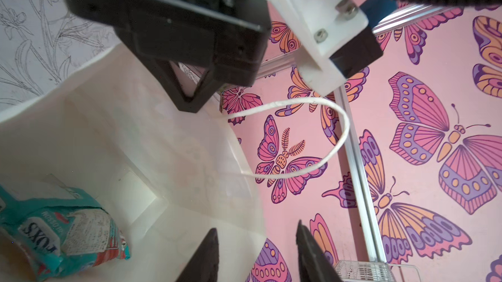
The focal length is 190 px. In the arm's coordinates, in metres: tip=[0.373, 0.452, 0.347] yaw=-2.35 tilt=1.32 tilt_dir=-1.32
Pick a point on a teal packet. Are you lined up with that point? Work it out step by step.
Teal packet: pixel (67, 234)
Spot straight below the gripper: (45, 243)
Gap right in the picture: about 0.017 m
Gap up in the picture: about 0.007 m
Picture right, in the arm's axes = (cos(yaw), sin(yaw)) = (cos(-2.35), sin(-2.35)) = (-0.703, -0.711)
Picture up, in the arm's axes = (-sin(yaw), cos(yaw)) = (0.711, -0.703)
Move = gap right * picture right + gap up * picture up = 0.017 * (-0.703, -0.711) + 0.007 * (0.711, -0.703) = (-0.007, -0.017) m
Target = tip + move = (0.373, 0.452) + (-0.007, -0.017) = (0.366, 0.435) m
Distance to move = sqrt((-0.007)^2 + (-0.017)^2) = 0.018 m
Lined up (within 0.02 m)? 0.018 < 0.02, so yes
